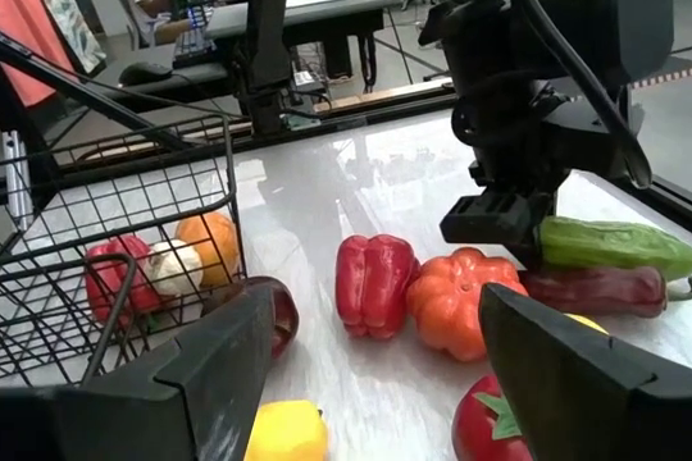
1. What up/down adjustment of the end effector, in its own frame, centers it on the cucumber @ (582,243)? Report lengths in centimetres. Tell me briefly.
It's 6.1 cm down.
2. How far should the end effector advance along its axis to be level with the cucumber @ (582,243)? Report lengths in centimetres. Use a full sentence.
Moving straight along its axis, the tool tip reaches the level of the cucumber @ (582,243) after 19.6 cm.
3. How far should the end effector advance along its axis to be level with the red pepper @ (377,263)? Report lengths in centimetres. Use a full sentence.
Moving straight along its axis, the tool tip reaches the level of the red pepper @ (377,263) after 19.6 cm.
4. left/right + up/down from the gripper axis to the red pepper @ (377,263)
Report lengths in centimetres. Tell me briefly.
Move 1.8 cm to the right and 7.7 cm down.
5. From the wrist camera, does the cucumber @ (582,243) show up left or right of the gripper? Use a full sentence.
To center on the cucumber @ (582,243), the arm must translate right.
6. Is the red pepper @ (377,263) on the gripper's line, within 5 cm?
No
